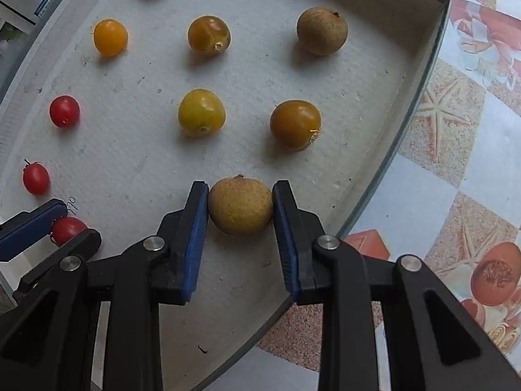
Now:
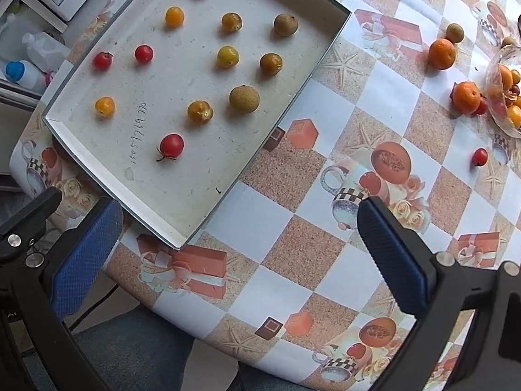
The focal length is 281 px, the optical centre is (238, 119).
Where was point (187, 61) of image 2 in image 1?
[133, 121]
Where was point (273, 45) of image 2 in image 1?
[298, 77]
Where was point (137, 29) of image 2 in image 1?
[64, 64]
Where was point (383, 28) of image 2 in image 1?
[487, 29]
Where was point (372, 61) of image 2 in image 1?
[480, 94]
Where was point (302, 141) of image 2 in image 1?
hidden
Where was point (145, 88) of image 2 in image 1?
[73, 171]
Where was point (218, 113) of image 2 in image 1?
hidden
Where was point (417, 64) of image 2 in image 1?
out of view
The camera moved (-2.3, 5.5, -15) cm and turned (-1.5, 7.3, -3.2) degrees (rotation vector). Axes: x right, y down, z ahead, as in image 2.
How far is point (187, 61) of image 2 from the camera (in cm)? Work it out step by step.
Match in image 1: (133, 121)
Lens distortion: too large to triangulate
Depth ~ 29.0 cm
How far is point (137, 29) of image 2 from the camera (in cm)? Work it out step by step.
Match in image 1: (64, 64)
Lens distortion: too large to triangulate
Depth ~ 30.3 cm
